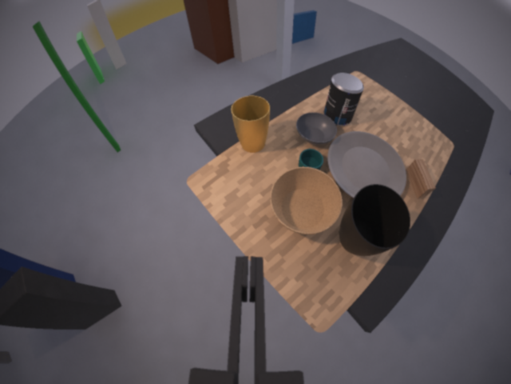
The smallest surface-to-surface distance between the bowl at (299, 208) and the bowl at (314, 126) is 82 mm.
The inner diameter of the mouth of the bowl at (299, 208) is 119 mm.
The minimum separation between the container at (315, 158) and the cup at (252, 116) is 76 mm.
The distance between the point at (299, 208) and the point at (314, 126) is 212 mm.
